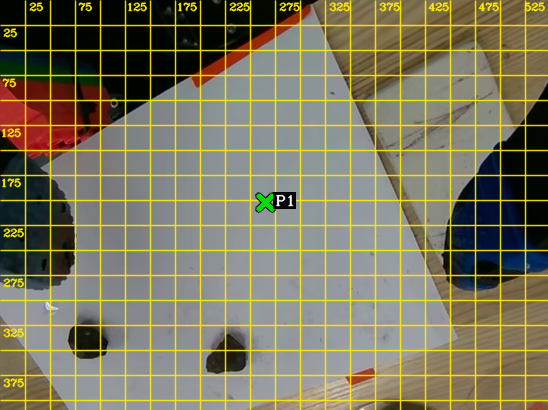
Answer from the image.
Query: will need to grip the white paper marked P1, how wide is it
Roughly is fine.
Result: ~21 centimeters
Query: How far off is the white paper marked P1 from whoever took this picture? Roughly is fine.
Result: ~27 centimeters
